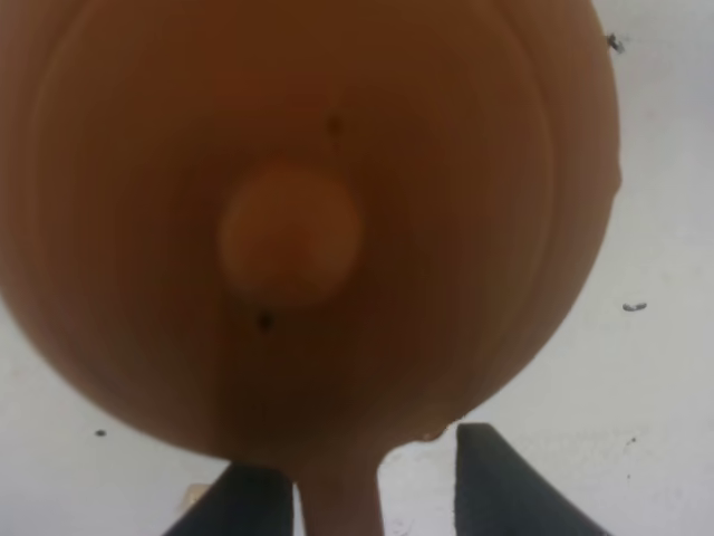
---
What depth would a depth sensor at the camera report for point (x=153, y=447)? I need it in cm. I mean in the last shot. The depth is 18.2 centimetres.
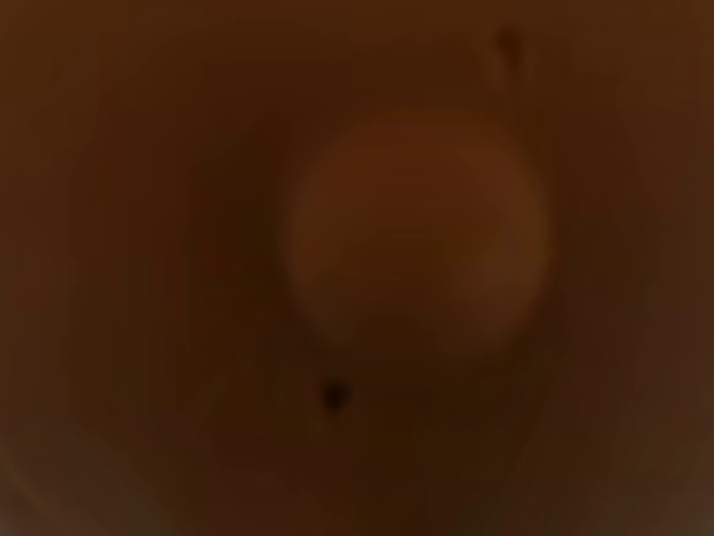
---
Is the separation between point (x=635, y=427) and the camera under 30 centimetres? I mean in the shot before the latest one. Yes
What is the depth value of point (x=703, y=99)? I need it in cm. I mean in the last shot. I'd estimate 13.5 centimetres.
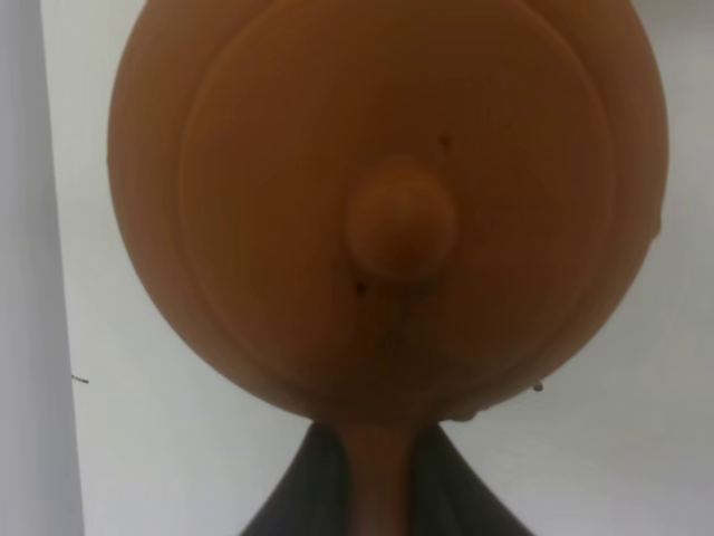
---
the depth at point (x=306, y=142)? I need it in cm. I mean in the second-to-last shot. Looks like 13.7 centimetres.
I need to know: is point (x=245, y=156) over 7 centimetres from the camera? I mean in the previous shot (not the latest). Yes
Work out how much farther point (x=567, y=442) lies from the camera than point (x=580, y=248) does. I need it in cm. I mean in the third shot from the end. Point (x=567, y=442) sits 3.2 centimetres further back.
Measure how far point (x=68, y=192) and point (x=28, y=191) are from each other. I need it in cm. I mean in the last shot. They're about 1.8 centimetres apart.
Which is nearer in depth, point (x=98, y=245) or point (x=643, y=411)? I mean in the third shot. Point (x=643, y=411) is closer to the camera.
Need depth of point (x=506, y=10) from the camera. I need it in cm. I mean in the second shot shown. It's 13.2 centimetres away.
